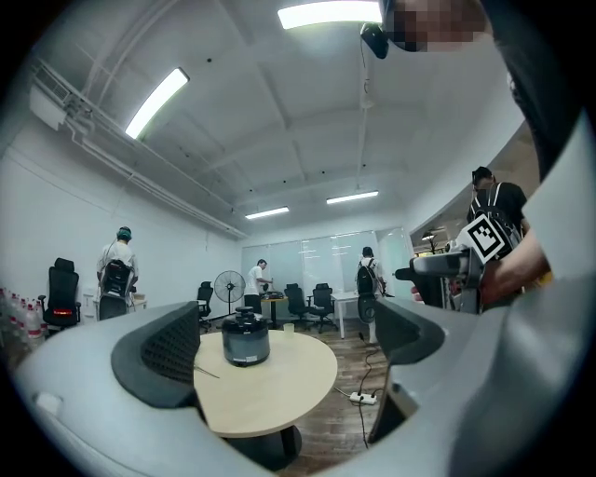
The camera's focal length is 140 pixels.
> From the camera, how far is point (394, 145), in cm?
275.0 centimeters
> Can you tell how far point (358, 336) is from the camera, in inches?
89.6 inches
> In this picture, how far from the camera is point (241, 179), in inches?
147.2 inches
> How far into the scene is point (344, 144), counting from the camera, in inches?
112.9 inches
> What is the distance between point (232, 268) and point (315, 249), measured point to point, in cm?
305.8 centimeters
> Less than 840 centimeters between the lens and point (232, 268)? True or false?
true
